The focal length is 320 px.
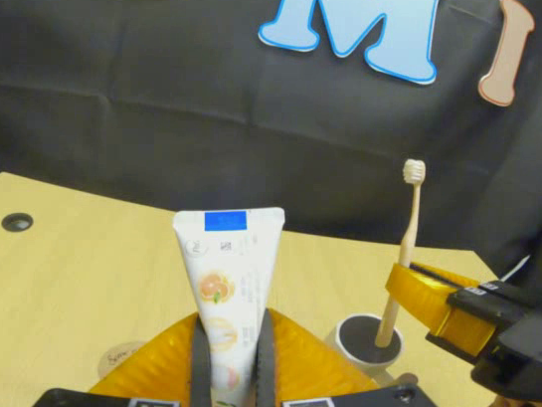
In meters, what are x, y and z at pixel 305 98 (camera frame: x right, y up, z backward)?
(0.081, 0.262, -0.665)

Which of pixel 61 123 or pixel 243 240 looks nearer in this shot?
pixel 243 240

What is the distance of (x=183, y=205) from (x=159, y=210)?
11.1 cm

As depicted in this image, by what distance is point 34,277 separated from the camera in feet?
1.213

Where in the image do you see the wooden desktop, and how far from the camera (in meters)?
(16, 299), 0.319 meters

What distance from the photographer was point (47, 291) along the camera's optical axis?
360 mm

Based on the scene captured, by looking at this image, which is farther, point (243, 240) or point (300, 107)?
point (300, 107)

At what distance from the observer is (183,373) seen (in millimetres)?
90

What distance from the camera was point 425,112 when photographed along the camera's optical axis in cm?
69.5

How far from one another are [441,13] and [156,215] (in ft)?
2.859

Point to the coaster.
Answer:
(119, 354)

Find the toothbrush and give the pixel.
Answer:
(405, 238)

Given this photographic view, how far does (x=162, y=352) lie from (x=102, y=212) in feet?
1.850

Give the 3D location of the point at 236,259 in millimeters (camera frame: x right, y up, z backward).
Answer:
(-12, -23, -114)

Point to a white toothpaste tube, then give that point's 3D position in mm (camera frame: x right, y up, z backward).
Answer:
(226,277), at (-16, -31, -114)

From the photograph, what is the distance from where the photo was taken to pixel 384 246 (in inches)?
29.58

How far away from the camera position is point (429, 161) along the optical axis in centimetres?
75.6

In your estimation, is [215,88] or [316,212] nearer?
[215,88]

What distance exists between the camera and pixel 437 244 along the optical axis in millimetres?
883

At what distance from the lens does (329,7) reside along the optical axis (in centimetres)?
56.9

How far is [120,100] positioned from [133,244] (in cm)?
38.0

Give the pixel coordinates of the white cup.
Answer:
(365, 339)
